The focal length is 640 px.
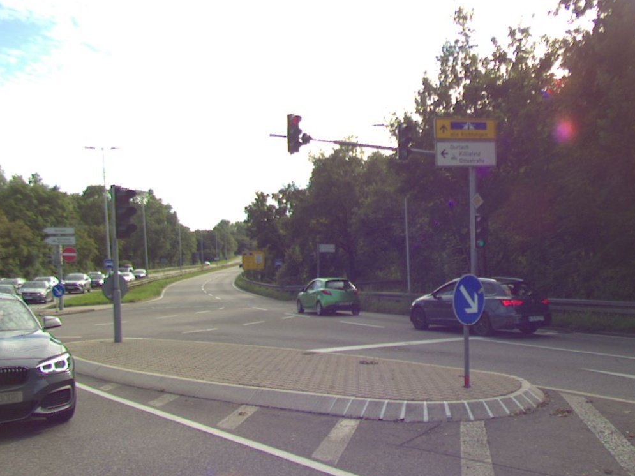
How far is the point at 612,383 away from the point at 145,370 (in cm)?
682

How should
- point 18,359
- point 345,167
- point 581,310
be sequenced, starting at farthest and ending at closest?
point 345,167 → point 581,310 → point 18,359

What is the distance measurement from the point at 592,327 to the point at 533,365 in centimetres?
665

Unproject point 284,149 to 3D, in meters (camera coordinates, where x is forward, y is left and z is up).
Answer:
(19.21, 0.91, 2.53)

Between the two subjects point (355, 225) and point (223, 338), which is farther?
point (355, 225)

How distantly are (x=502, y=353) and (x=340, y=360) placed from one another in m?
3.56

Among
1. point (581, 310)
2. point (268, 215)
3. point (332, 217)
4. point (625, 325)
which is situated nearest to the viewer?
point (625, 325)

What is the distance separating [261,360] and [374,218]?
2450 cm

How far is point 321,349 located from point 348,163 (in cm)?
3205

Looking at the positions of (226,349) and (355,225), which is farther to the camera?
(355,225)

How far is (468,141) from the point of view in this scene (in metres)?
23.3

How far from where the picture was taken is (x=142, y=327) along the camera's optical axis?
21.9m

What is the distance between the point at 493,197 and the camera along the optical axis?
23.1 m

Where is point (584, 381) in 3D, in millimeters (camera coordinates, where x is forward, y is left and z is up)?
(8510, -3738, -1940)

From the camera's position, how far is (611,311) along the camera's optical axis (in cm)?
1592

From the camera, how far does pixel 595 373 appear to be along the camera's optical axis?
354 inches

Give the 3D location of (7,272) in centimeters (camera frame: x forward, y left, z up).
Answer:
(8369, 3843, -428)

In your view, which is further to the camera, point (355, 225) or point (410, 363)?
point (355, 225)

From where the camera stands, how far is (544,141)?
21929mm

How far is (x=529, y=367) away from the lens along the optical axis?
9804mm

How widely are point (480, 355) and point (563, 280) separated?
18.0m

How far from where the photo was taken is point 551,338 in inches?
573

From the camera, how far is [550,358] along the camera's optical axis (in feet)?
36.2
